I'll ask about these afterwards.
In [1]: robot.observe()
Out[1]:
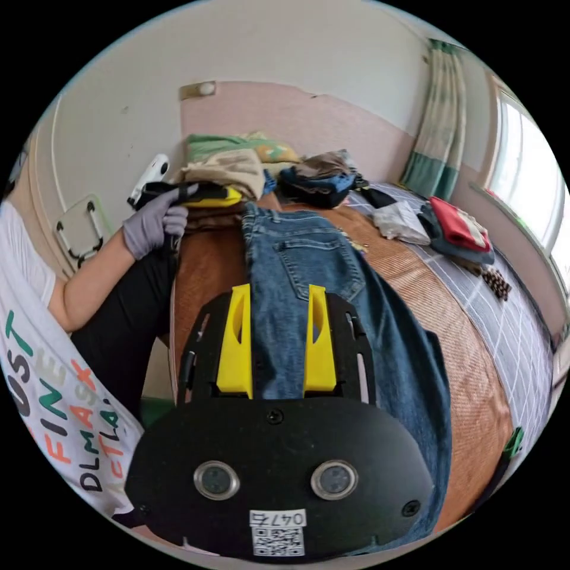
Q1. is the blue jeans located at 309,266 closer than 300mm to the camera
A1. no

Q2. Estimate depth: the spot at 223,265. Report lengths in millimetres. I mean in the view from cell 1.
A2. 472

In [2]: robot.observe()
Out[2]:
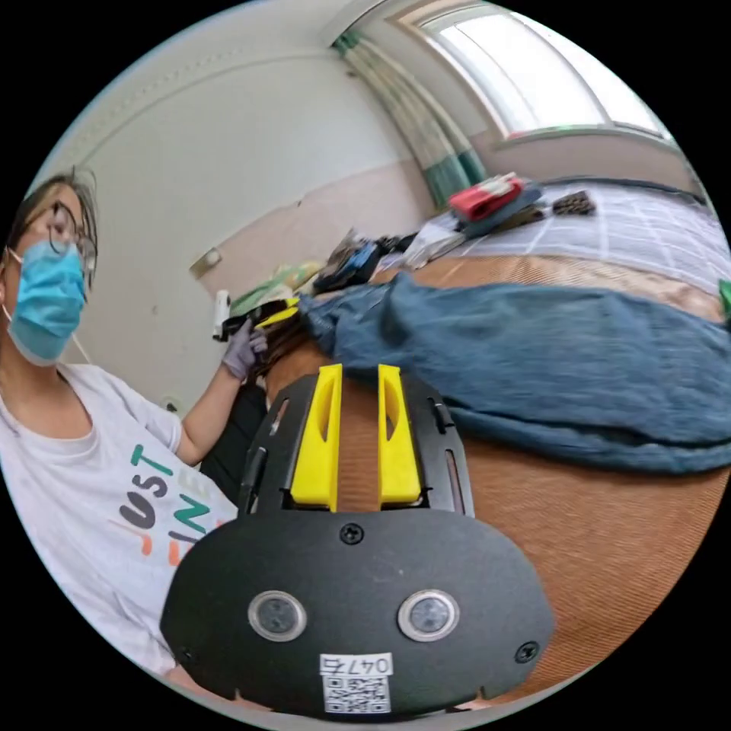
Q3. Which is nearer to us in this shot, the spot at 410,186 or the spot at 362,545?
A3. spot at 362,545

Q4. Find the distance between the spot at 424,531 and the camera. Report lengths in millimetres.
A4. 46

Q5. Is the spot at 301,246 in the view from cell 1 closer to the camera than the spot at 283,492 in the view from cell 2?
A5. no

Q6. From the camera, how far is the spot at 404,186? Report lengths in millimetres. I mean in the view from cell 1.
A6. 1758

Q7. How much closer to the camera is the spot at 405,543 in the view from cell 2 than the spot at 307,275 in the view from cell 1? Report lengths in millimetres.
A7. 387

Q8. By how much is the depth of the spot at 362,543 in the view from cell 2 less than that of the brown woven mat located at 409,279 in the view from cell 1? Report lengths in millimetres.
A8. 477

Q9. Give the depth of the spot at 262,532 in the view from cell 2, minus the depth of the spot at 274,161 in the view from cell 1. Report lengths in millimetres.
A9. -811

